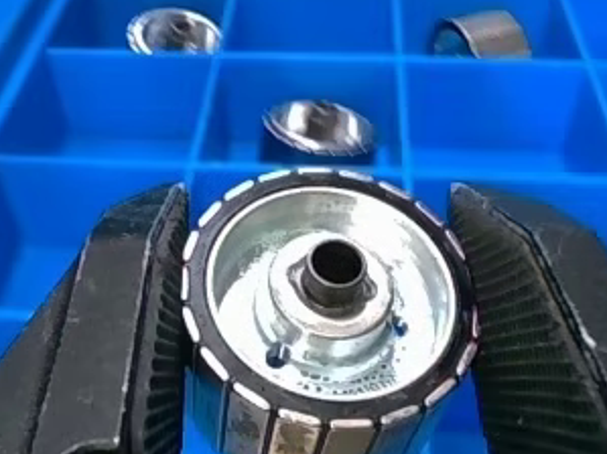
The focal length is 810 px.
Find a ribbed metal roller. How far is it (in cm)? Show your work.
Pixel: (331, 327)
Edges: (193, 344), (473, 316)
Size in the image = √((473 − 193)² + (344 − 316)²) = 281 px
Actual size ≈ 3.1 cm
Distance from the camera = focal length × actual size / size in the image = 810 × 3.1 / 281 = 8.9 cm
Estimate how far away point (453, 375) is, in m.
0.082
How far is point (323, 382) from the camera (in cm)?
8.1
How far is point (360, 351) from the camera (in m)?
0.082
